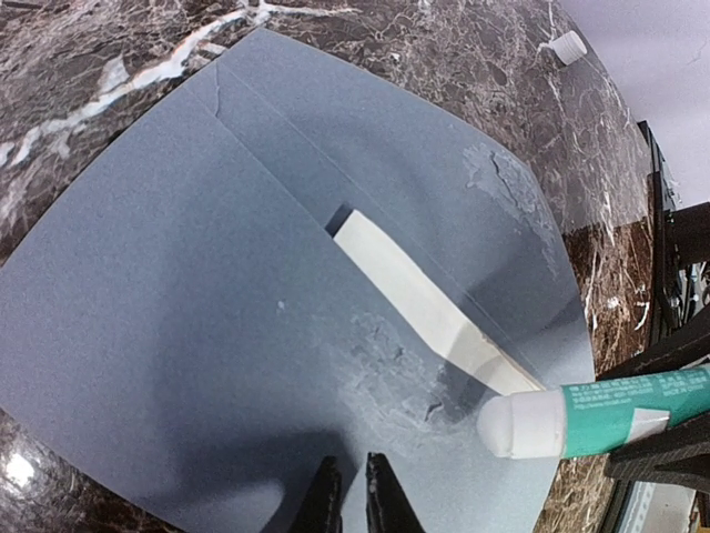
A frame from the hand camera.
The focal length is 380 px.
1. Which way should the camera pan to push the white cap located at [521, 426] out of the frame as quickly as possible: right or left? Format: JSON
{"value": "left"}
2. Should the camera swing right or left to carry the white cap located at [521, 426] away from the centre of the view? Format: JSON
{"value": "left"}
